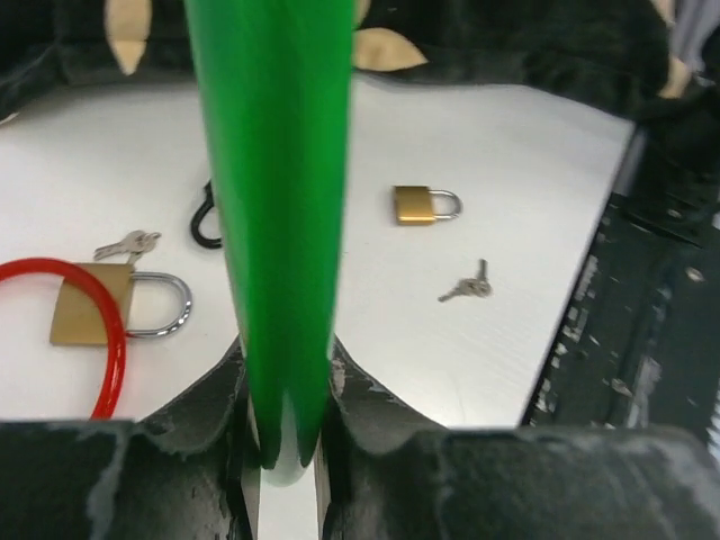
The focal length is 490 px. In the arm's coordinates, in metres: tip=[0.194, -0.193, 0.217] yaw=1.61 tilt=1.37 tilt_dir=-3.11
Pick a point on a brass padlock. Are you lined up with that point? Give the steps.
Brass padlock: pixel (415, 213)
Spot straight below the gripper: (292, 442)
Error right in the image ~ 0.106 m
Error up in the image ~ 0.183 m
Image right, in the arm's axes = (cos(yaw), sin(yaw)) = (cos(1.61), sin(1.61)) = (-0.039, 0.999)
Image up, in the arm's axes = (-sin(yaw), cos(yaw)) = (-0.999, -0.039)
Move = error right * image right + error up * image up = 0.106 * (-0.039, 0.999) + 0.183 * (-0.999, -0.039) = (-0.187, 0.099) m
New position = tip + move = (0.194, -0.193) + (-0.187, 0.099) = (0.007, -0.094) m
Length of the move = sqrt((-0.187)**2 + 0.099**2) = 0.212 m
Lined up (within 0.02 m)? 0.212 >= 0.02, so no
